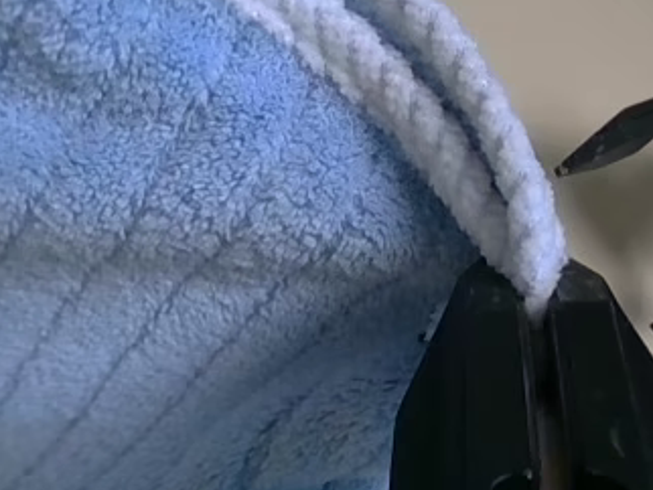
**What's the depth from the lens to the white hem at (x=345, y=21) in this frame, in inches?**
Looks like 4.5 in.

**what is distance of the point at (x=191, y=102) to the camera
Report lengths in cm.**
Roughly 11.6 cm.

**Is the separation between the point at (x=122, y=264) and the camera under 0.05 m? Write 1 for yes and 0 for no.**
0

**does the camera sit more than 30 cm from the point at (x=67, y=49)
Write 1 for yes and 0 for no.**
0

